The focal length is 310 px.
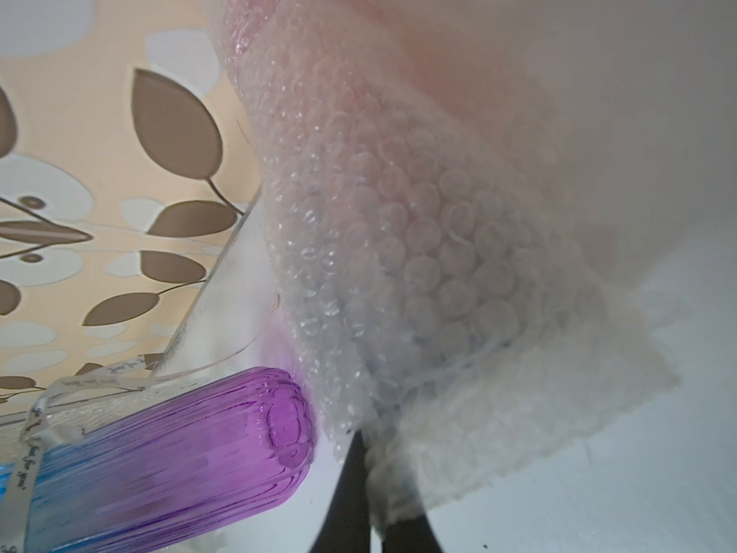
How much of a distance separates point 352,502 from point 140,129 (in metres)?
0.335

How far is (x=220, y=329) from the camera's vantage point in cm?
39.8

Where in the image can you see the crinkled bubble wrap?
(424,267)

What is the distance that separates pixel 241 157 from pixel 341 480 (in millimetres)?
337

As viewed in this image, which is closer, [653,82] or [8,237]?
[653,82]

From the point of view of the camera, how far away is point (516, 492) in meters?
0.152

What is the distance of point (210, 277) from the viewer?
0.475m

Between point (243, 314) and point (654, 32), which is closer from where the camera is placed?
point (654, 32)

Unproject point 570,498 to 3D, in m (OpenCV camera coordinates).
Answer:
(0.088, 0.091, 0.137)

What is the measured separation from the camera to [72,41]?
0.701ft

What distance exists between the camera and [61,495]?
0.530 feet

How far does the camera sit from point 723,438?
4.18 inches

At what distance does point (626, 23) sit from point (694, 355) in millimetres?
124

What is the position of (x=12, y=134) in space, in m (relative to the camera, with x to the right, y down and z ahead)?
(-0.284, -0.105, 0.244)

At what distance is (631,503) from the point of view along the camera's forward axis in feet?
0.402

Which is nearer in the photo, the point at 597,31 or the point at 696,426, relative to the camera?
the point at 696,426

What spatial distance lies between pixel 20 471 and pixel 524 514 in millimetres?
254

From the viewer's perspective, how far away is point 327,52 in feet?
0.360
